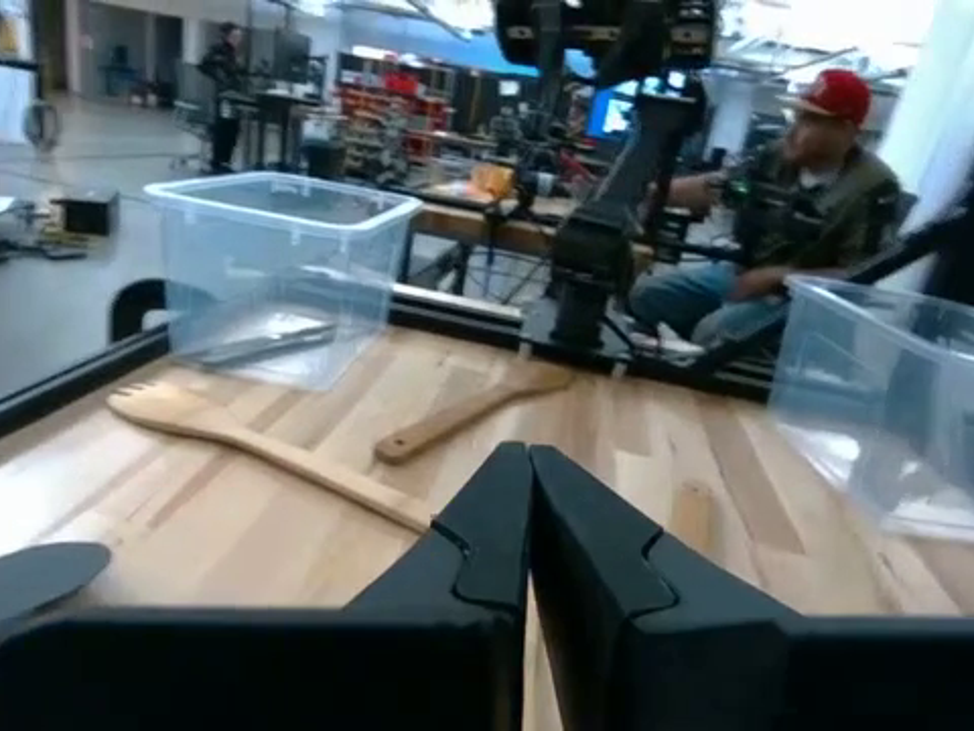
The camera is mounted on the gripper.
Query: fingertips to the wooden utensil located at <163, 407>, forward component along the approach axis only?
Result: Around 31.5 cm to go.
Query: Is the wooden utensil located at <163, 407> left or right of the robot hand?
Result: Left, judging by the image.
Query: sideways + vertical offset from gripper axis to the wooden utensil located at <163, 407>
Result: Shift 21.9 cm to the left and 12.0 cm down.
